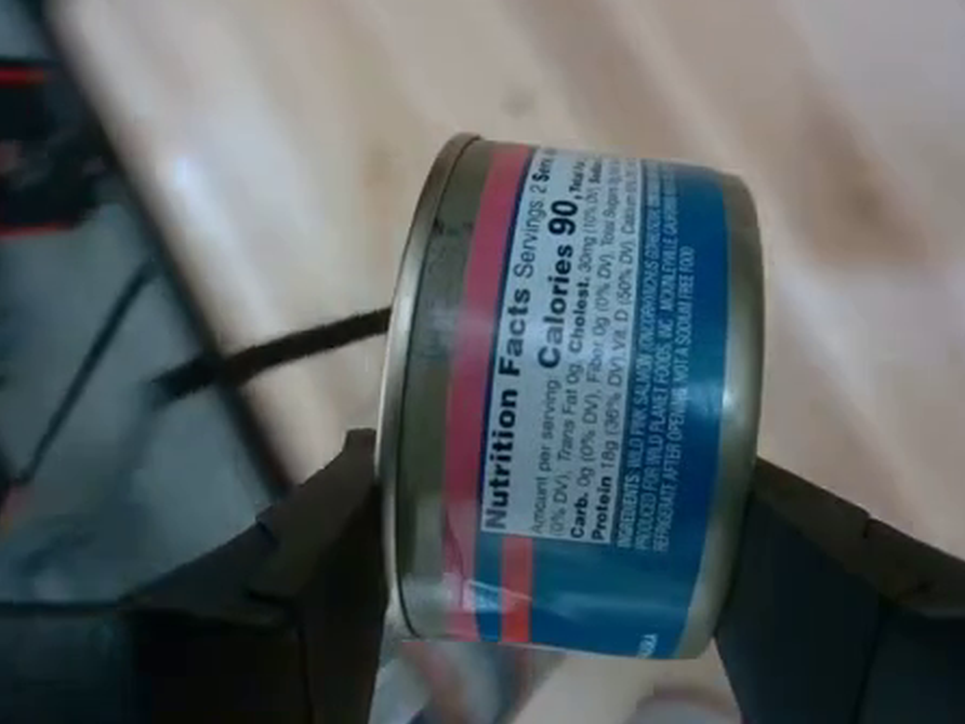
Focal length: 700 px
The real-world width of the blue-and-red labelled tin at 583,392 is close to 4.3 cm.
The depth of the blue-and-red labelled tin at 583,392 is 8.0 cm.
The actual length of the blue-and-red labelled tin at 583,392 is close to 6.6 cm.
